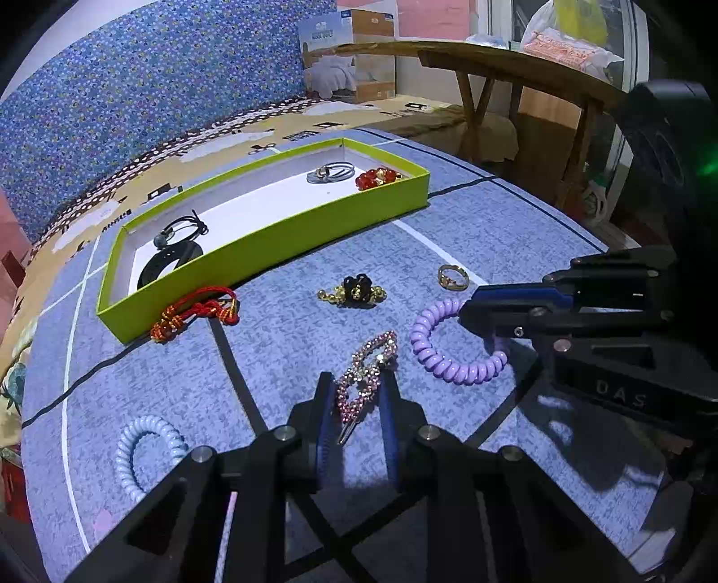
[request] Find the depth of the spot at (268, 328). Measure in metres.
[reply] 0.151 metres
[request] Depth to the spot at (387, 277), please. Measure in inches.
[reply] 6.8 inches
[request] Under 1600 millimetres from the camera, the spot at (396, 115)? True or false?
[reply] true
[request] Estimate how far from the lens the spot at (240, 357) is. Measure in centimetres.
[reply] 14.0 centimetres
